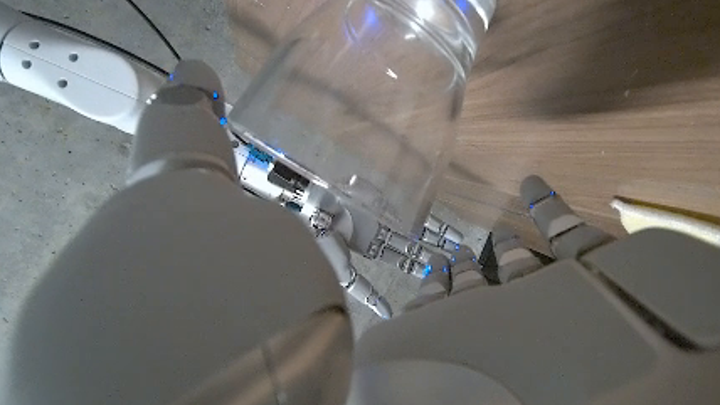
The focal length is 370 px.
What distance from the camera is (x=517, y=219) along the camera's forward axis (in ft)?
1.97

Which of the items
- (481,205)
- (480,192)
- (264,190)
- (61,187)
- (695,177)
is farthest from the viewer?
(61,187)

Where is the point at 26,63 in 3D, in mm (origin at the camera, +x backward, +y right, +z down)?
(-369, -288, -113)

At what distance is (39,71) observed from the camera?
371mm

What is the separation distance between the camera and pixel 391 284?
1.02 metres

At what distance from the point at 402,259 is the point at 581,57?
31.9 centimetres

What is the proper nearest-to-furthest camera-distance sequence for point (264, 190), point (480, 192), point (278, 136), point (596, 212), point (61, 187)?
point (278, 136)
point (596, 212)
point (264, 190)
point (480, 192)
point (61, 187)

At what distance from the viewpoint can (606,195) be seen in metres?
0.29

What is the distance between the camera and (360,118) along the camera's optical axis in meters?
0.14

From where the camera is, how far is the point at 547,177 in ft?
1.10

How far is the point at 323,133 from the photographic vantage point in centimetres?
13.8

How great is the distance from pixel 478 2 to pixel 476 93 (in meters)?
0.12

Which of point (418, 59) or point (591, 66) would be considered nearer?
point (418, 59)

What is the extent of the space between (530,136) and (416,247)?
0.694ft

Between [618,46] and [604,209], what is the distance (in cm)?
22.2

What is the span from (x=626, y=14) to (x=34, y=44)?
0.45 meters

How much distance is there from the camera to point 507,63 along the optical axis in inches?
8.16

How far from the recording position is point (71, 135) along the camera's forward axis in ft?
2.63

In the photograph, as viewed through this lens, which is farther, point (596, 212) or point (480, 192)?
point (480, 192)

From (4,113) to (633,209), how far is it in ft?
3.29

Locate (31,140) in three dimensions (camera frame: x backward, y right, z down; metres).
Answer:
(-0.788, -0.607, -0.108)

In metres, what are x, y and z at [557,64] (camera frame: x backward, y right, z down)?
(-0.181, 0.102, -0.065)

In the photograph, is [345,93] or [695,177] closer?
[345,93]
